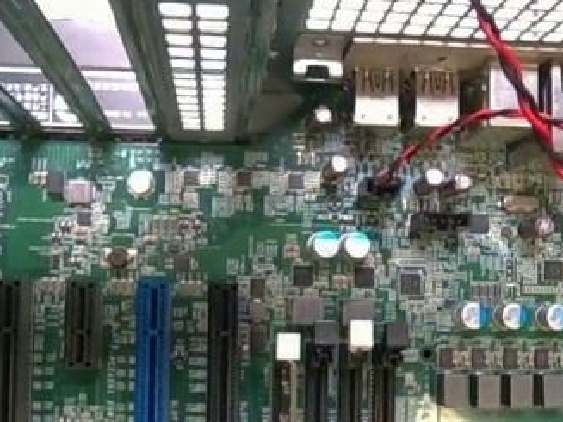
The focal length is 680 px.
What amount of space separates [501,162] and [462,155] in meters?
0.013

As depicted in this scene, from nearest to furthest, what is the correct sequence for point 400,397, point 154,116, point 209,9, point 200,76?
point 209,9, point 200,76, point 154,116, point 400,397

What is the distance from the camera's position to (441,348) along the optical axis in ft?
0.682

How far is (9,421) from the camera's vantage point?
0.627 ft

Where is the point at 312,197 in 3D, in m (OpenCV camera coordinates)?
(0.010, -0.004, 0.212)

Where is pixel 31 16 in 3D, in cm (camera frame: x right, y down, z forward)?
(-4.5, -3.5, 12.4)

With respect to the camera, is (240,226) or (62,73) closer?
(62,73)

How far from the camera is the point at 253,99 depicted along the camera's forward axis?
17.4 centimetres

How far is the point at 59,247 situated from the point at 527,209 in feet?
0.479

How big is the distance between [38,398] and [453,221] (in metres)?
0.135

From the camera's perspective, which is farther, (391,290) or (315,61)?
(391,290)

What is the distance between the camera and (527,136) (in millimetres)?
201

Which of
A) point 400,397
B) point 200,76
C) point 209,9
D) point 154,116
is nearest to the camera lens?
point 209,9

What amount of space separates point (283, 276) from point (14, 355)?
0.083m

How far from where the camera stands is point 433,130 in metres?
0.207

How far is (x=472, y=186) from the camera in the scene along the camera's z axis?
217mm

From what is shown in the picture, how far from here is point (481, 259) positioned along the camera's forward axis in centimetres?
21.4

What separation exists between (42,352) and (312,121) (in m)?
0.107

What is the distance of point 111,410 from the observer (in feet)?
0.647

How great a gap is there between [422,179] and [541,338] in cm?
6.4

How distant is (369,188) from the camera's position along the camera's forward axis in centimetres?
20.1

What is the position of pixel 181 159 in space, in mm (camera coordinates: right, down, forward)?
(-31, -16, 210)

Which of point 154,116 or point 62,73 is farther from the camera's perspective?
point 154,116
